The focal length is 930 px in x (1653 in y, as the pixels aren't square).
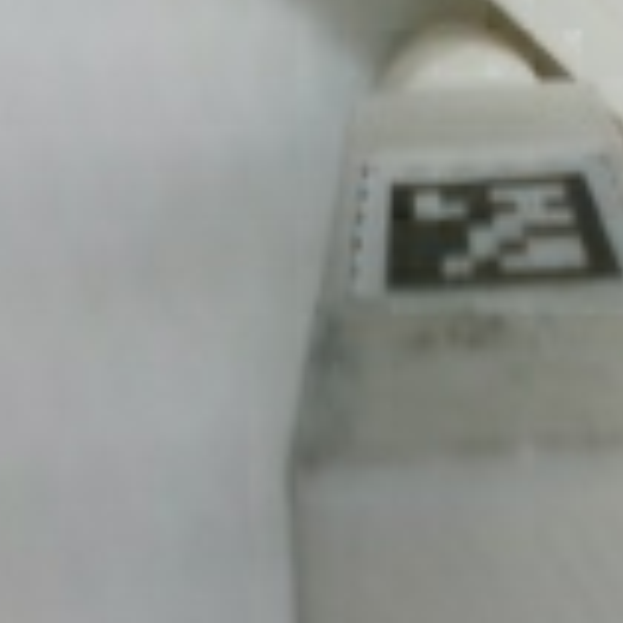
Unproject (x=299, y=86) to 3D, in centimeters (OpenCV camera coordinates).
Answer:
(-0.2, -2.0, 15.1)

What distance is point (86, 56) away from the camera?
6.00 inches

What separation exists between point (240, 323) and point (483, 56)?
49 mm

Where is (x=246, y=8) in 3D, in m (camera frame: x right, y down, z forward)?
(-0.010, -0.027, 0.150)

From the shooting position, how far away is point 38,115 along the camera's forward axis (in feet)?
0.505

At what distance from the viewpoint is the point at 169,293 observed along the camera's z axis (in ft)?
0.515

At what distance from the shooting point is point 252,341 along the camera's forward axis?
157 mm

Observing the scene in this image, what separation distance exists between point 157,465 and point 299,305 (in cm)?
2.8

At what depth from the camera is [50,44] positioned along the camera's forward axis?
0.500 ft

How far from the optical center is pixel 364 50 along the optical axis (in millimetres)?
149

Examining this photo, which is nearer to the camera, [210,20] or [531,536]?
[531,536]

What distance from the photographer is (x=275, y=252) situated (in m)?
0.155

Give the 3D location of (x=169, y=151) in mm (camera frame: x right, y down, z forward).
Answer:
(-22, -14, 154)

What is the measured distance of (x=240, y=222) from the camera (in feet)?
0.507

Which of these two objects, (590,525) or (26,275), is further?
(26,275)

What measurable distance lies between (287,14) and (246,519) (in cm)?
4.8

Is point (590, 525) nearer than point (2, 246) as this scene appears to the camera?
Yes

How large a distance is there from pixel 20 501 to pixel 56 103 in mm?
38

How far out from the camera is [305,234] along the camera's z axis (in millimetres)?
154
